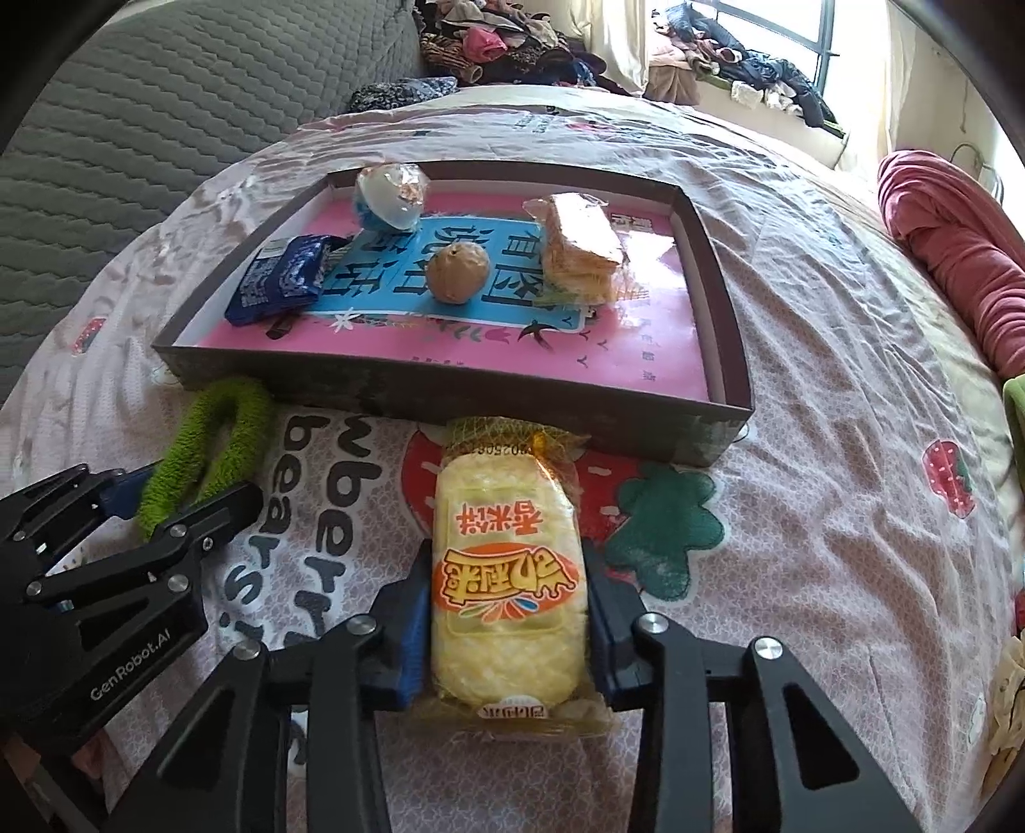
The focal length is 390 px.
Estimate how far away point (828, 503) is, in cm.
12.7
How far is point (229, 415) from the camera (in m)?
0.154
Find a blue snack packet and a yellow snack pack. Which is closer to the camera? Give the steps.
Blue snack packet: pixel (282, 279), depth ~ 18.4 cm
Yellow snack pack: pixel (510, 582), depth ~ 9.3 cm
Depths: 9.3 < 18.4
Closer to the camera: yellow snack pack
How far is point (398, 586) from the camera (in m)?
0.094
